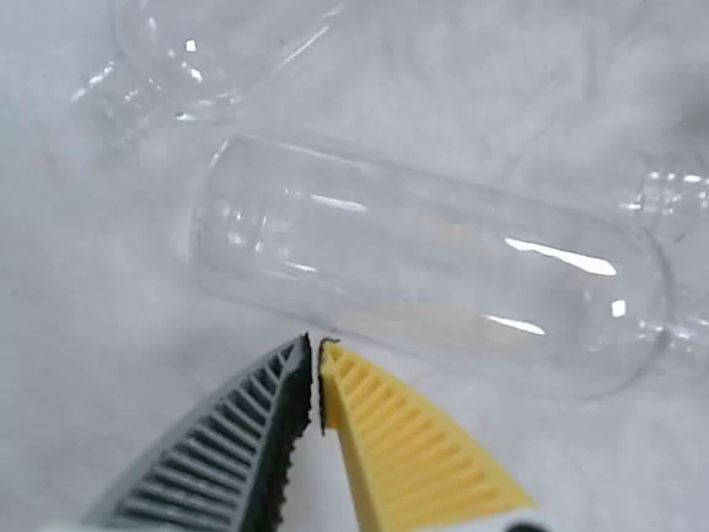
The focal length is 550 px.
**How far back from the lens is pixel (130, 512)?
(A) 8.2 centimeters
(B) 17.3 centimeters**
A

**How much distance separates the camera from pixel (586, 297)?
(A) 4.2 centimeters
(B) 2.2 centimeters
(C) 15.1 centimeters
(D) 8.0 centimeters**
C

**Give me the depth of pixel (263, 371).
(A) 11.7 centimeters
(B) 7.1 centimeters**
A

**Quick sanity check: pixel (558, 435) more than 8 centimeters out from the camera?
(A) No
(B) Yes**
B

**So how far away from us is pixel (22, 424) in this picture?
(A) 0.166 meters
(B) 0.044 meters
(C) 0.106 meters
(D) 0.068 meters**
A

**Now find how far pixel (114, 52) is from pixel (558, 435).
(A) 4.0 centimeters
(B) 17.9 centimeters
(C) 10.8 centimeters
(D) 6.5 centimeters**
B

